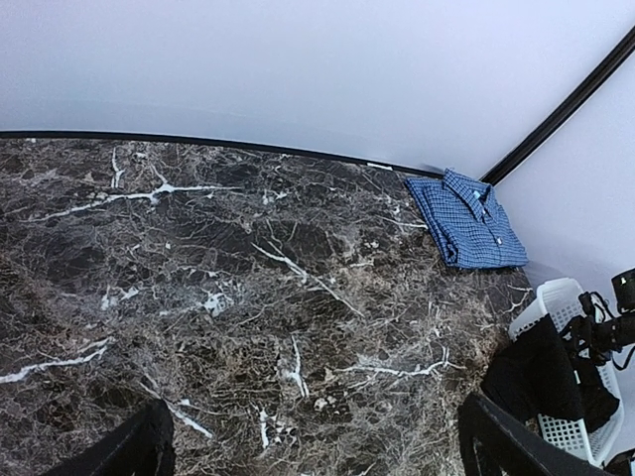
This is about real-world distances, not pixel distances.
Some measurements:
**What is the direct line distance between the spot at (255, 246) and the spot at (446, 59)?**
43.2 cm

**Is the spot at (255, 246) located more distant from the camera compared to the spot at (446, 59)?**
no

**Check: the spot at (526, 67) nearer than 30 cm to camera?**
no

